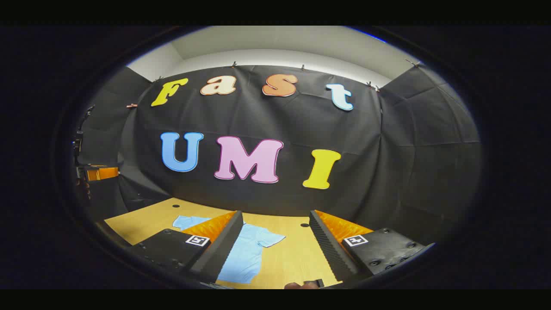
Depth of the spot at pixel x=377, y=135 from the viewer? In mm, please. about 708 mm
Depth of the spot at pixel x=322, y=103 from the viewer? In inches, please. about 27.5 in
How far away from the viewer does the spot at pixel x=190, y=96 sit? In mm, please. about 674 mm
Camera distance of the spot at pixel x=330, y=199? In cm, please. about 78.5 cm
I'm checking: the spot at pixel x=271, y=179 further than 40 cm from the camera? yep
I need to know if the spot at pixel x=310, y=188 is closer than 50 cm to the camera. nope
